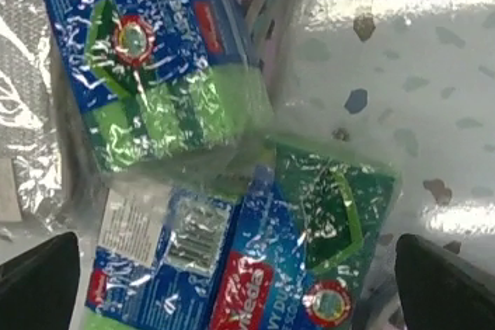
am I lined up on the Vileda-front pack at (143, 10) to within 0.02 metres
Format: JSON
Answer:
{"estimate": false}
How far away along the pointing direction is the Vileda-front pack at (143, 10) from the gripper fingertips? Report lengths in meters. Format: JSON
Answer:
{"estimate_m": 0.107}
